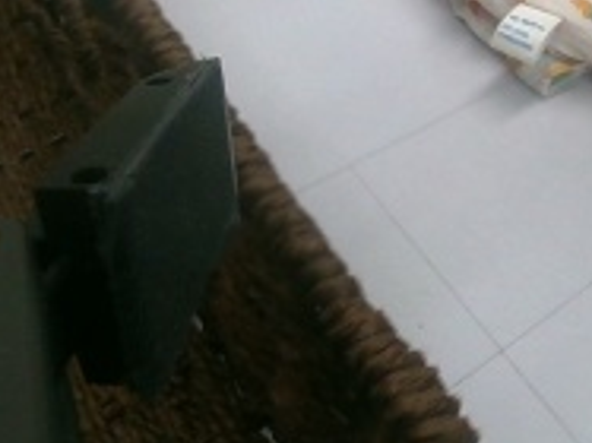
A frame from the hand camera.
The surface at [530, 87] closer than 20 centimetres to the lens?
No

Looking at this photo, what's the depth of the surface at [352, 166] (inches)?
The depth is 10.7 inches.

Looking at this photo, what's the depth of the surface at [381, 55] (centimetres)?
30.4 centimetres or so.

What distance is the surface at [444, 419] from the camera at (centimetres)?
10.0 centimetres or so.

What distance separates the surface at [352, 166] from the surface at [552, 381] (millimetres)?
Somewhere around 109 millimetres.

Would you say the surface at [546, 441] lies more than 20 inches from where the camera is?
No

